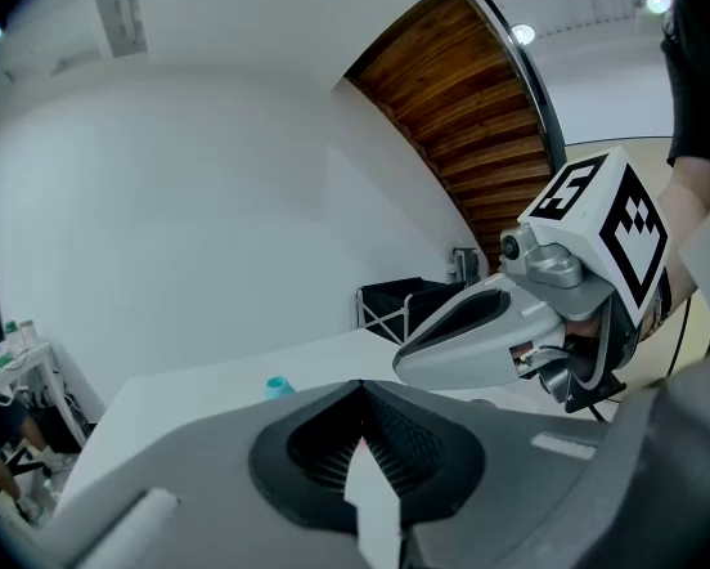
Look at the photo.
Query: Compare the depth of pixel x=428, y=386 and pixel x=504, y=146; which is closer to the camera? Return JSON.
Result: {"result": "pixel x=428, y=386"}
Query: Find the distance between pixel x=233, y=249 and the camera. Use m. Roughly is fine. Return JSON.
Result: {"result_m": 1.01}
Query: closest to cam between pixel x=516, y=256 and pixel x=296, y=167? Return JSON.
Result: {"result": "pixel x=516, y=256"}
